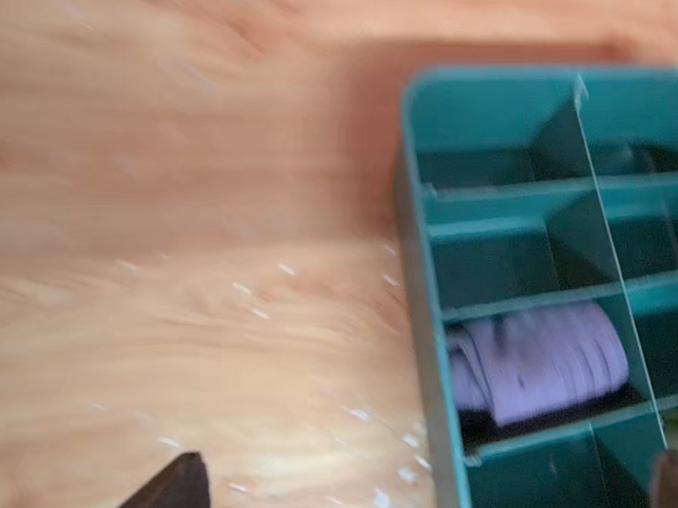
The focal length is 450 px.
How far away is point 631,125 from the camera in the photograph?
28.8 centimetres

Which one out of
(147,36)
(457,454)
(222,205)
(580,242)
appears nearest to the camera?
(457,454)

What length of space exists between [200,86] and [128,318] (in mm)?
143

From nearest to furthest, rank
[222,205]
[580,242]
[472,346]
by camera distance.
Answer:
[472,346] → [580,242] → [222,205]

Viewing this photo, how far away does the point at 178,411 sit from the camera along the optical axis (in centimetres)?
27.3

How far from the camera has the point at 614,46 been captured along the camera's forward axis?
1.151 feet

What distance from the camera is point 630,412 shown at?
222 mm

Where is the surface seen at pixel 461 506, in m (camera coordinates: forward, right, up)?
(0.195, 0.054, -0.100)

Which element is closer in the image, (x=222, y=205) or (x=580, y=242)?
(x=580, y=242)

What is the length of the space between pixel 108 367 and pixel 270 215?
0.372 feet

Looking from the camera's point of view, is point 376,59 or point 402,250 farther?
point 376,59

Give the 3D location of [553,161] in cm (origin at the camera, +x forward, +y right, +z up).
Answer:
(28.5, 14.7, 5.9)

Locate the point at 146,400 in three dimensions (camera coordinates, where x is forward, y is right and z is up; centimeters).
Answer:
(27.4, -9.8, -7.1)

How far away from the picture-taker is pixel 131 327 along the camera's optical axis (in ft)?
0.923

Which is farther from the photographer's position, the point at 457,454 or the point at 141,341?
the point at 141,341

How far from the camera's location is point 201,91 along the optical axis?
12.40 inches

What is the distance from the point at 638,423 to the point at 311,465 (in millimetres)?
181

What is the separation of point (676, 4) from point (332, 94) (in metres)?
0.348

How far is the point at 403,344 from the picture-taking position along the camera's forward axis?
0.286 m

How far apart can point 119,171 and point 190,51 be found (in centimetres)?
9.0

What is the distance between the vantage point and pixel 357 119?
1.042 feet

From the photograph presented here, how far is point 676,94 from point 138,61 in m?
0.354

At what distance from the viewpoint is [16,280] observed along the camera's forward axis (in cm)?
28.4
